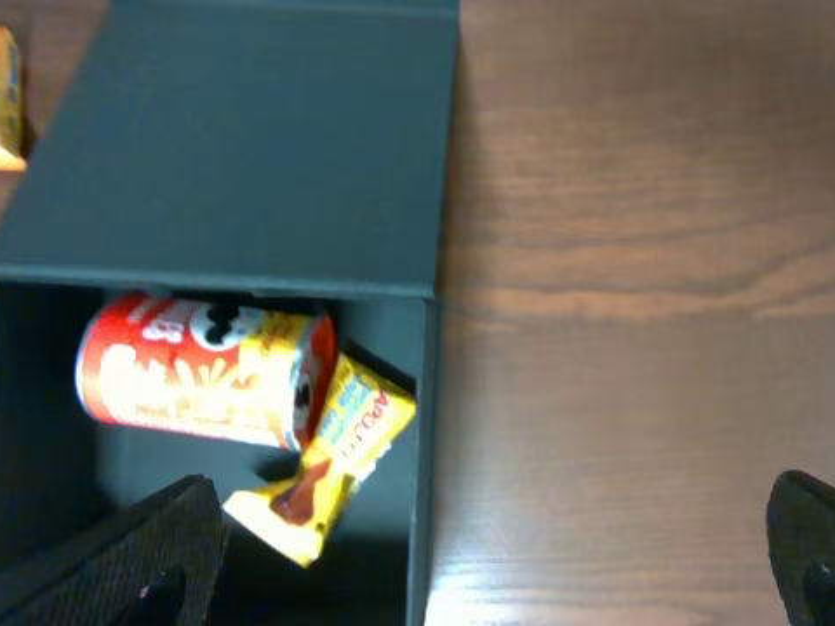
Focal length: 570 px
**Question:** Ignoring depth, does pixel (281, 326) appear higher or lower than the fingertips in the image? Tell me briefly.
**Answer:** In the image, pixel (281, 326) appears higher than the fingertips.

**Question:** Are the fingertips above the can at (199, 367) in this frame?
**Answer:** No.

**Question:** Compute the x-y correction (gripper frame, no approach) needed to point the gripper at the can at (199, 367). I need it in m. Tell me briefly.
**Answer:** You'd move 0.13 m left and 0.06 m down.

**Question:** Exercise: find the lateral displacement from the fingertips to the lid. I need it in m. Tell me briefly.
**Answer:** About 0.12 m left.

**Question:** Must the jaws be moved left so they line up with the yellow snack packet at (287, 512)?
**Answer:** yes

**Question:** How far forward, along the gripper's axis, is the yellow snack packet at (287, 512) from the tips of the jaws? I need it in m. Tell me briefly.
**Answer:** Something like 0.15 m.

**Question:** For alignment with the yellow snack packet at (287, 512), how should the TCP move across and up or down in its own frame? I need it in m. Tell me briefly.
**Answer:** Move 0.11 m left and 0.15 m down.

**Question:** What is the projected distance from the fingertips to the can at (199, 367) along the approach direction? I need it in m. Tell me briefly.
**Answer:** Around 0.15 m forward.

